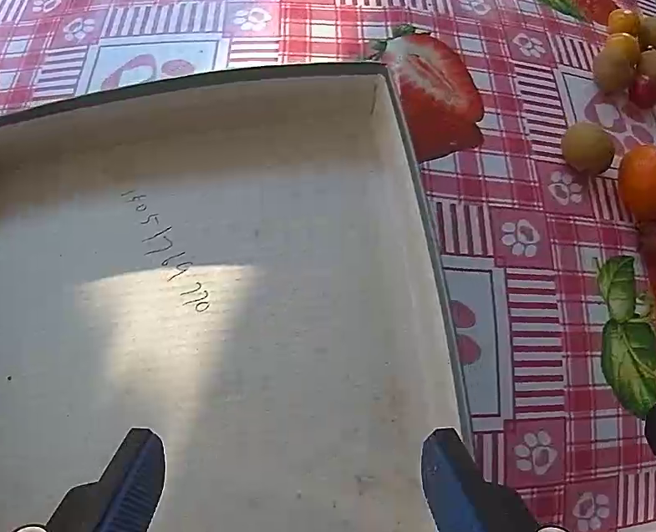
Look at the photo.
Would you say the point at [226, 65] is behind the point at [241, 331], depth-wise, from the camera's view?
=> Yep
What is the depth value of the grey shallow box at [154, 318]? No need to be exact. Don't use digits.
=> Nineteen centimetres
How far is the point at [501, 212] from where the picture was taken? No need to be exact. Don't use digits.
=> Twenty-three centimetres
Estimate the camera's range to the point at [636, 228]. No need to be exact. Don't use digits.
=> Twenty-three centimetres
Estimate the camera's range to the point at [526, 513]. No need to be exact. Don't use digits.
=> Eight centimetres
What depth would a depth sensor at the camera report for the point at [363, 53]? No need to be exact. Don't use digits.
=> Twenty-five centimetres
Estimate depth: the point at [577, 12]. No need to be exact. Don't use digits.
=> Twenty-eight centimetres
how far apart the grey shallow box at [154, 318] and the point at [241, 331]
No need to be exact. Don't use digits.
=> Four centimetres
